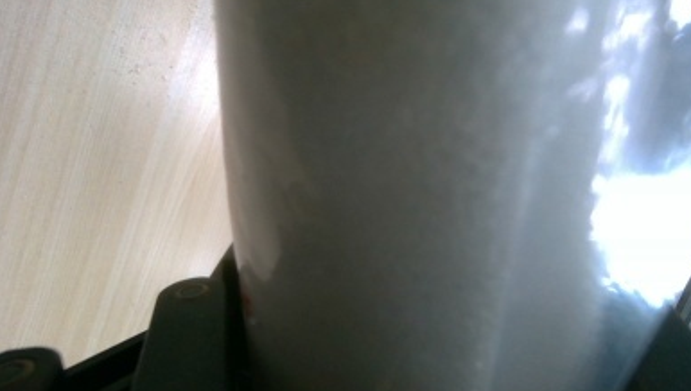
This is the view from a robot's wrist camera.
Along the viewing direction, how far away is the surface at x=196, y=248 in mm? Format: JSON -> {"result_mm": 361}
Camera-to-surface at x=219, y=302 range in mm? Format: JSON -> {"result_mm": 73}
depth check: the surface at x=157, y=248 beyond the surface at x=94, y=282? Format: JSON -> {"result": true}
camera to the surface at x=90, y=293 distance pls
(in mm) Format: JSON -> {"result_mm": 236}
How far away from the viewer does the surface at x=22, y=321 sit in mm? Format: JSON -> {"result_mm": 194}
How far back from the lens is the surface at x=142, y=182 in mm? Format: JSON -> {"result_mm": 245}
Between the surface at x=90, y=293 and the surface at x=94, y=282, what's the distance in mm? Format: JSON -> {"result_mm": 7}
